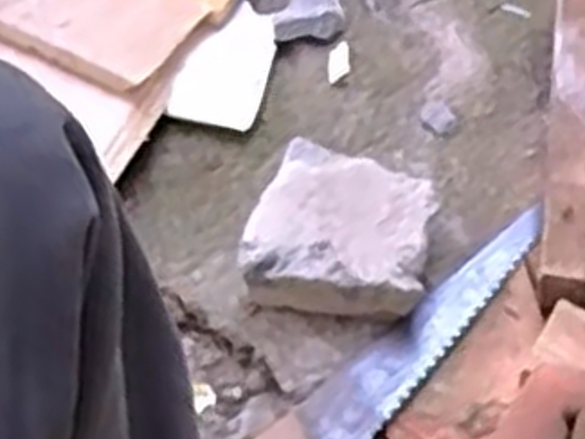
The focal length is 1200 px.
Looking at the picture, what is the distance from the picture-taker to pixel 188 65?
1016 millimetres

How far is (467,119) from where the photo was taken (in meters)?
1.01

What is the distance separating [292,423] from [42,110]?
19.00 inches

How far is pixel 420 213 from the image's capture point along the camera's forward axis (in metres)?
0.90

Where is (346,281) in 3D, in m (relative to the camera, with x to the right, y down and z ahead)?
(0.040, 0.044, 0.880)

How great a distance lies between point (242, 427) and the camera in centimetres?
93.8

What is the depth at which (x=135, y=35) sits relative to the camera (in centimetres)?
101.9

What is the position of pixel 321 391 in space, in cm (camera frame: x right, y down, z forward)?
(2.3, 12.4, 89.2)

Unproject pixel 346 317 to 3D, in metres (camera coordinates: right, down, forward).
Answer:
(0.043, 0.074, 0.926)

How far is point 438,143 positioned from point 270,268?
0.20 metres

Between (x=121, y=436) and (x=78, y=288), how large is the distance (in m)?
0.10

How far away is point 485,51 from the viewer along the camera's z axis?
3.413 ft

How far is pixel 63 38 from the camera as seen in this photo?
3.272 ft

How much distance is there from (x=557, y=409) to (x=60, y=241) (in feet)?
0.60

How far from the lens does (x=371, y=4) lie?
107.6cm

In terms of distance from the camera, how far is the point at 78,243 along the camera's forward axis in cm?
43.7
